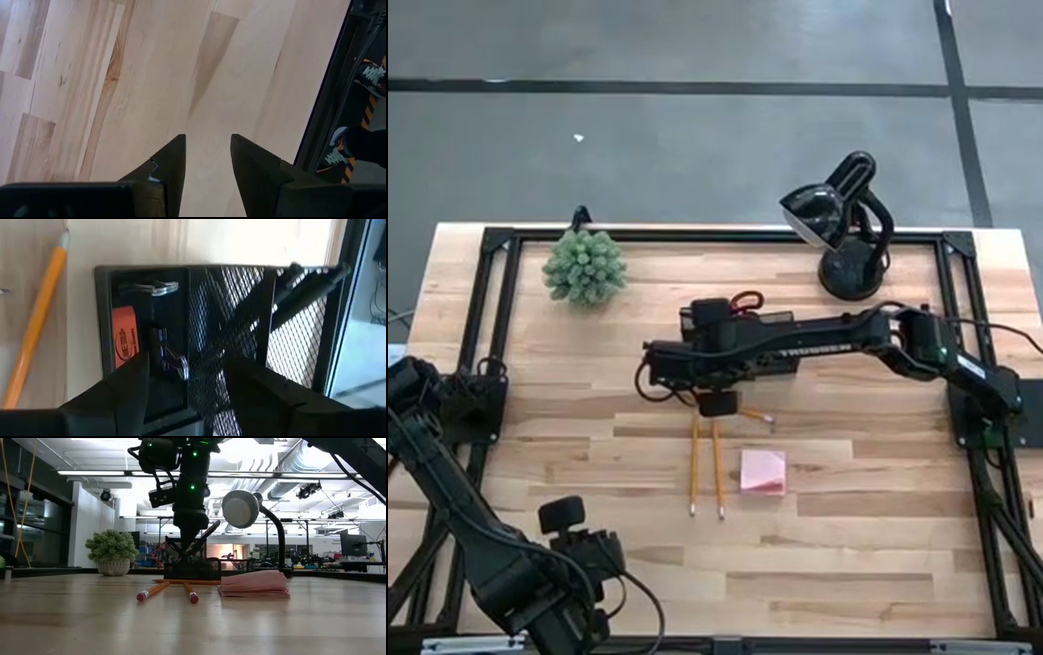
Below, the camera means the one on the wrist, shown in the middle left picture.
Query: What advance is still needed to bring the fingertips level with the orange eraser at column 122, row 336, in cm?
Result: approx. 5.2 cm
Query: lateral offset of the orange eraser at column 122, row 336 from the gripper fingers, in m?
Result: left: 0.042 m
